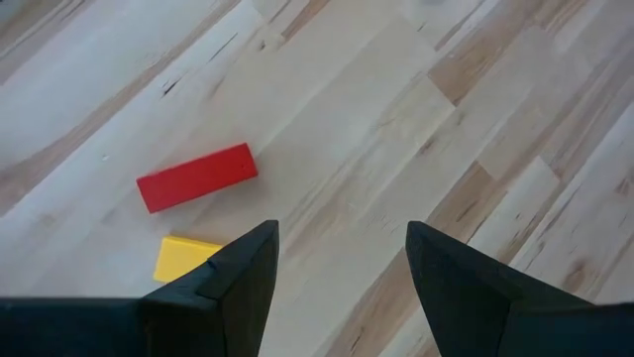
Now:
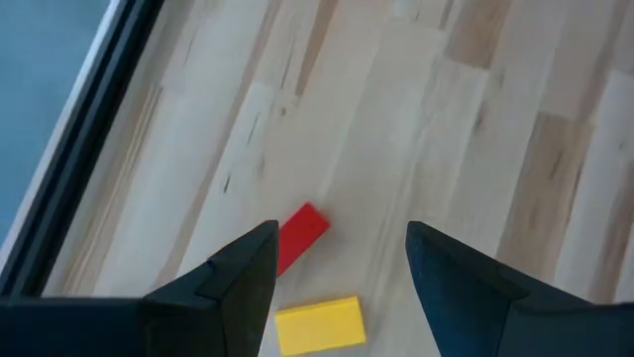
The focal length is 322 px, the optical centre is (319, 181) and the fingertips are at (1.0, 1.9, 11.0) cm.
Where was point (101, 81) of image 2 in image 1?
out of view
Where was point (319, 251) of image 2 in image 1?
[235, 193]
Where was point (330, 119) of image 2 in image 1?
[303, 77]
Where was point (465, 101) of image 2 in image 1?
[424, 123]
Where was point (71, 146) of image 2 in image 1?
out of view
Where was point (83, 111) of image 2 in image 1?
out of view
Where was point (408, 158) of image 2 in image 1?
[355, 150]
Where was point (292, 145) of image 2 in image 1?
[256, 83]
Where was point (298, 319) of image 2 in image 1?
[188, 251]
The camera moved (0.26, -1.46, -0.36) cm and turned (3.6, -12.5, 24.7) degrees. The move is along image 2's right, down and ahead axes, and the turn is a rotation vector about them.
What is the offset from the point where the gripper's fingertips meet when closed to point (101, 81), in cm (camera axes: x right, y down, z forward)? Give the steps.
Same point in image 1: out of view, so can't triangulate
Estimated depth ≈ 25.3 cm
Right of the camera ≈ -17.3 cm
Down from the camera ≈ -7.9 cm
Offset = (right, down, depth) - fingertips = (-17.3, -7.9, 25.3) - (1.0, 1.9, 11.0) = (-18.3, -9.8, 14.3) cm
Would closing now pinch that exact spot? no
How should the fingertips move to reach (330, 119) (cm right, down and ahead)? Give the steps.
Same point in image 1: (303, 77)
Lens distortion: small
Corrected for the turn = (303, 77) rotated by (-3.6, 12.5, -24.7) degrees = (334, 100)
Shift in y = 100 - 119 = -19 px
Pixels from centre = 100 - 181 = -81 px
Depth = (focal length × move down - pixels from centre × move ahead) / shift = (322 × (-1.46) - (-81) × (-0.36)) / (-19) = (-470.12 - 29.16) / (-19) = -499.28 / (-19) = 26.3 cm
Right of the camera = (x - centre x) × depth / focal length = (330 - 319) × 26.3 / 322 = 0.9 cm
Down from the camera = (y - centre y) × depth / focal length = (119 - 181) × 26.3 / 322 = -5.1 cm
Offset = (right, down, depth) - fingertips = (0.9, -5.1, 26.3) - (1.0, 1.9, 11.0) = (-0.1, -7.0, 15.3) cm
Would closing now pinch that exact spot? no
